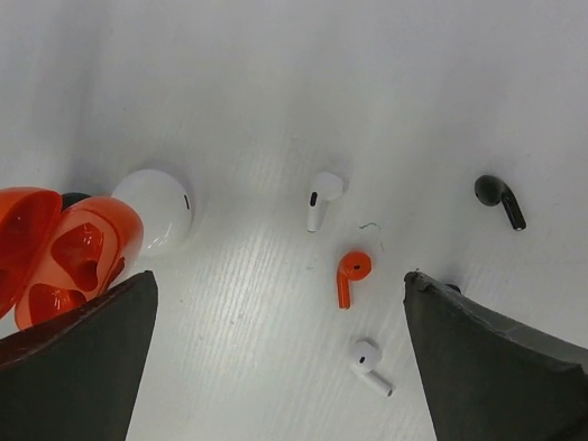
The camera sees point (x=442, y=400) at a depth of 11.4 cm.
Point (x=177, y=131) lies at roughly 25.4 cm from the camera.
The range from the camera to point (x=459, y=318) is 10.3 cm.
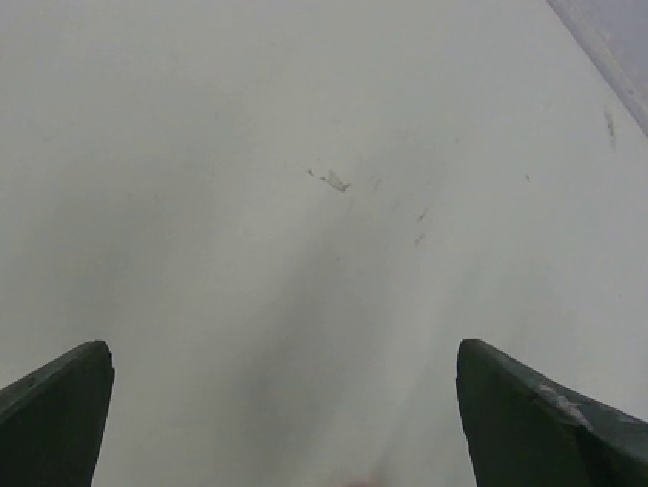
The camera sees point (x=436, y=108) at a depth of 40.4 cm.
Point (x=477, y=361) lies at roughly 13.3 cm from the camera.
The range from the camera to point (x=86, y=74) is 27.7 cm.
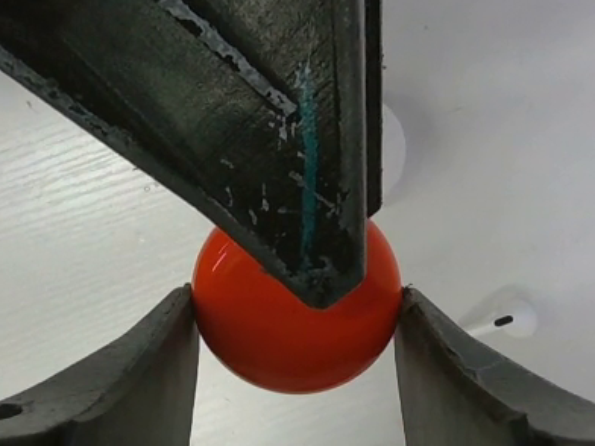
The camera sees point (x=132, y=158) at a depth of 9.9 cm.
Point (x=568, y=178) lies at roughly 25.6 cm from the camera.
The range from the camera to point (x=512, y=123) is 25.7 cm.
